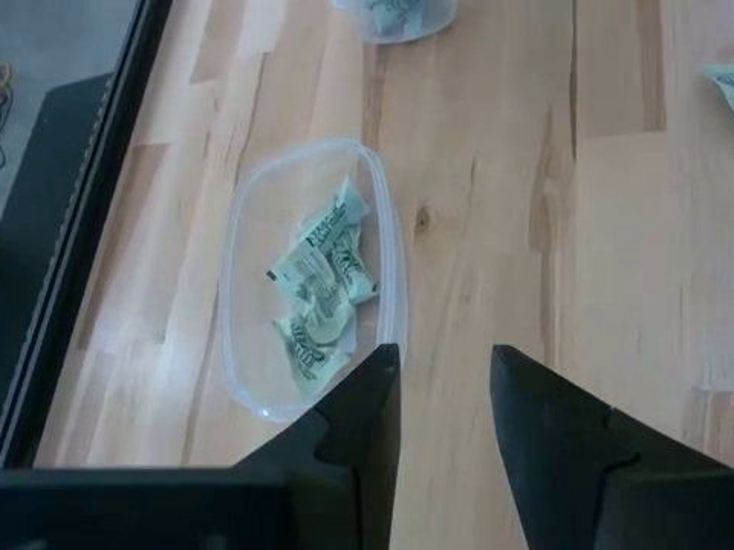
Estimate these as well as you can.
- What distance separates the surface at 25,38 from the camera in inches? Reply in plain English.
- Looking through the camera, the surface at 25,38 is about 98.1 in away.
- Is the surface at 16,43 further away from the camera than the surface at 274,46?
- yes
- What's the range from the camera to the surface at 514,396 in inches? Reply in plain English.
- The picture puts the surface at 514,396 at a depth of 3.4 in.
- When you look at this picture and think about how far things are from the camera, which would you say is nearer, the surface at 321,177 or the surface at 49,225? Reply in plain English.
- Between the surface at 321,177 and the surface at 49,225, the lens is nearest to the surface at 321,177.
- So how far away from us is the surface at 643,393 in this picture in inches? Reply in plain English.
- From the viewpoint of this photo, the surface at 643,393 is 8.2 in away.
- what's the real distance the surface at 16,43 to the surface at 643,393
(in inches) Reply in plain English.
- Measured point to point, the surface at 16,43 and the surface at 643,393 are 124.4 in apart.
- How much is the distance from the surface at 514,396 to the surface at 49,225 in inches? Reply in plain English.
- The segment joining the surface at 514,396 and the surface at 49,225 has a length of 87.1 in.
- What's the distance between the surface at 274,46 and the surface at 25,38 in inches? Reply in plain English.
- The actual distance between the surface at 274,46 and the surface at 25,38 is close to 109.9 in.
